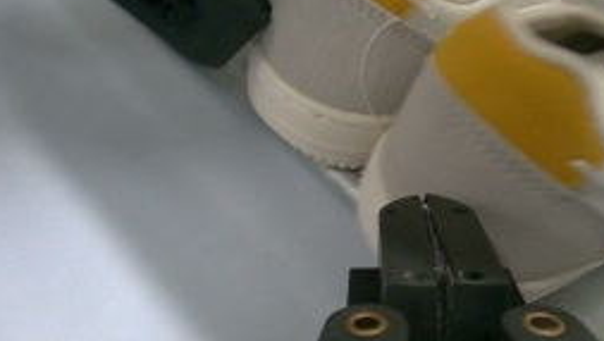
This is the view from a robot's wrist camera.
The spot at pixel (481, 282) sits 7.2 cm from the camera.
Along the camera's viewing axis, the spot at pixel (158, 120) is 18.6 cm out.
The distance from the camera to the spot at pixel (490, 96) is 8.4 cm.
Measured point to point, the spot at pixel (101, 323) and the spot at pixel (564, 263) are 11.6 cm apart.
